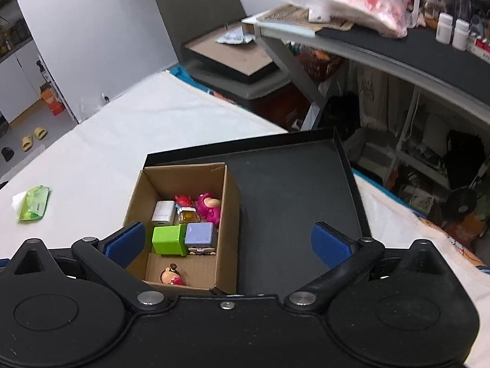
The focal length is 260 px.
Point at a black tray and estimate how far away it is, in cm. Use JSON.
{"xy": [289, 182], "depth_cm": 45.5}
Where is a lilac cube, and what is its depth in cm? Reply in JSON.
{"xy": [199, 233], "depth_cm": 37.3}
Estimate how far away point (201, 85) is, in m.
0.852
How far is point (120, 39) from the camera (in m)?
1.485
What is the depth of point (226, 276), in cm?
31.0
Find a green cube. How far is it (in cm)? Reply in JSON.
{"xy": [168, 239], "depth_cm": 37.0}
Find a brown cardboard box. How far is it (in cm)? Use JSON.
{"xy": [228, 206], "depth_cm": 36.1}
